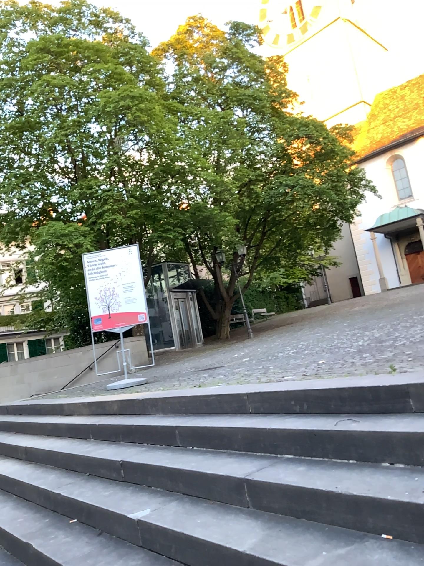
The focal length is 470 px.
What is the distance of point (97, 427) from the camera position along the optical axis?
14.0ft

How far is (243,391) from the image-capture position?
3240mm

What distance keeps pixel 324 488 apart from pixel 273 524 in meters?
0.30

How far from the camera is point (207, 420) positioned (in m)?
3.31

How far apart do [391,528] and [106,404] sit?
3351 millimetres

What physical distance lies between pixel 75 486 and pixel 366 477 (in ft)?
7.35

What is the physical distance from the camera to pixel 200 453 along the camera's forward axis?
2.87 meters

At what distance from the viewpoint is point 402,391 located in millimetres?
2354

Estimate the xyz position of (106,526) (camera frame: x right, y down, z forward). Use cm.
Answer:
(-61, 145, 270)

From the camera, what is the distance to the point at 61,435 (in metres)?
4.41

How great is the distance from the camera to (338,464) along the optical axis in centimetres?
214

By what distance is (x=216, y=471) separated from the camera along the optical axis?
2492 millimetres

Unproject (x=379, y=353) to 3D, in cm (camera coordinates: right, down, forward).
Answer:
(144, 65, 396)

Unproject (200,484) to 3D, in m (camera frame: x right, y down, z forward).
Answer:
(-0.05, 1.13, 2.54)

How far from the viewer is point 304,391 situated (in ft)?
9.30
